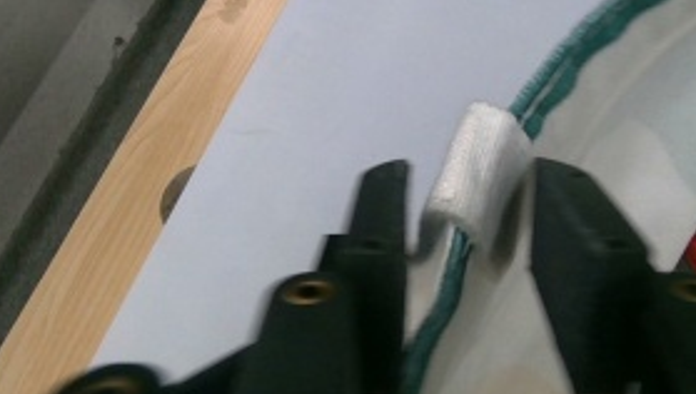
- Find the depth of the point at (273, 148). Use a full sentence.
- In this image, the depth of the point at (273, 148) is roughly 13.5 inches.
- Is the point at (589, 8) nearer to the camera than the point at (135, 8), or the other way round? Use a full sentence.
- Between the point at (135, 8) and the point at (589, 8), the one more in the foreground is the point at (589, 8).
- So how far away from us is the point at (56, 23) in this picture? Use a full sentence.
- The z-distance from the camera to the point at (56, 23) is 59.5 inches.
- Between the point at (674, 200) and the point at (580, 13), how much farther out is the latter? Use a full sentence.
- Along the optical axis, the point at (580, 13) is offset behind the point at (674, 200) by 5.0 inches.
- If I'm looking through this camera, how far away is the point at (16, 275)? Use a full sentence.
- Measured from the camera, the point at (16, 275) is 50.2 inches away.
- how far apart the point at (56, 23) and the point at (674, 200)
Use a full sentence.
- The distance of the point at (56, 23) from the point at (674, 200) is about 65.6 inches.
